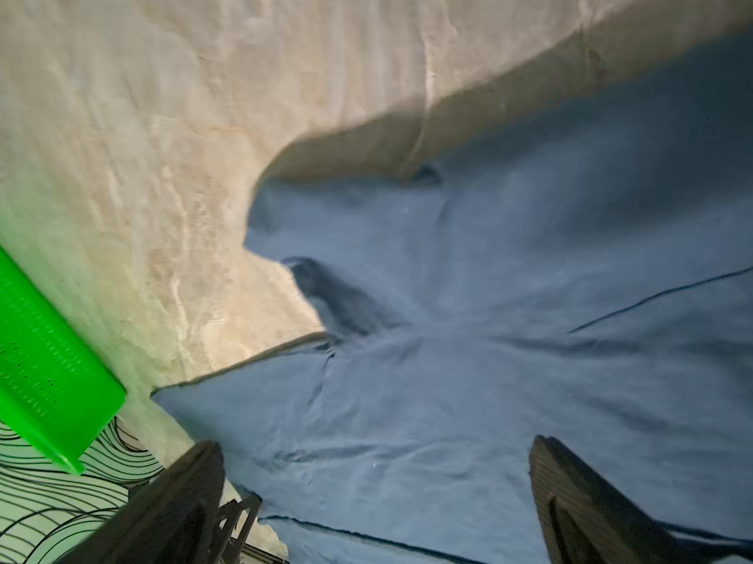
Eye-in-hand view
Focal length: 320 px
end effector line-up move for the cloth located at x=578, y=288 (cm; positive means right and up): [8, 3]
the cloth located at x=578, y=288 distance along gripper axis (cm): 5
